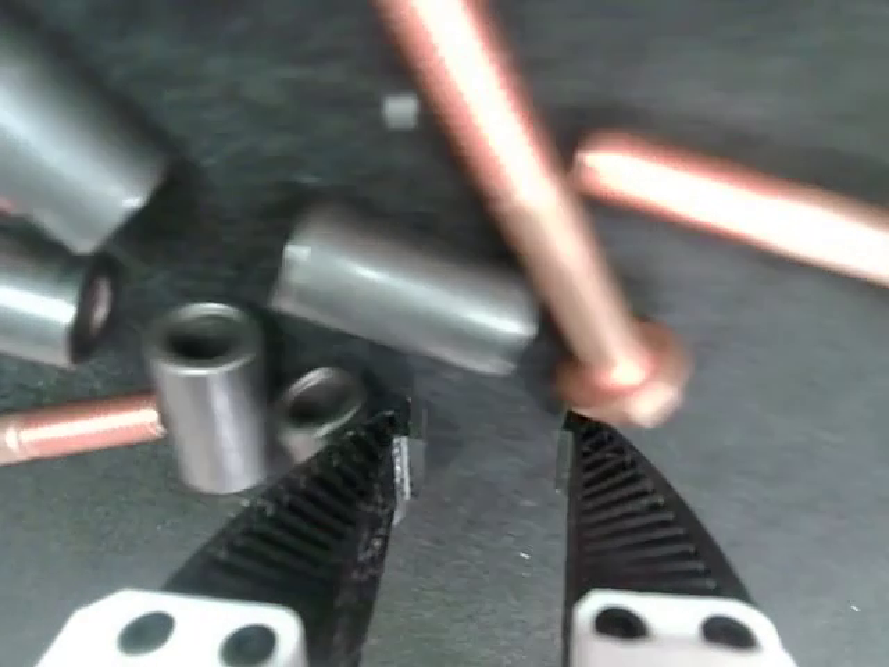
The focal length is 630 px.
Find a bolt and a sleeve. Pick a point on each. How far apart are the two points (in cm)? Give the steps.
Bolt: pixel (514, 181), depth ≈ 8.3 cm
Sleeve: pixel (403, 288), depth ≈ 8.8 cm
Gap across the image ≈ 2.0 cm
Depth gap = 8.8 - 8.3 = 0.5 cm
Straight-line distance = √(gap across the image² + depth gap²) = √(2.0² + 0.5²) = 2.1 cm
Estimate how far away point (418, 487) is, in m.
0.12
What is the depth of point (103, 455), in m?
0.14
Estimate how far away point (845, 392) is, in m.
0.12
